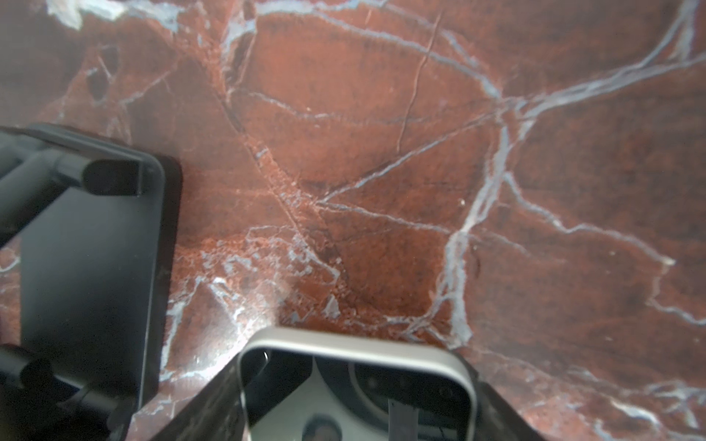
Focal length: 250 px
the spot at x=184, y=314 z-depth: 0.114 m
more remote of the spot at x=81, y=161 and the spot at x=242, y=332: the spot at x=242, y=332
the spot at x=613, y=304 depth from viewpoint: 0.084 m
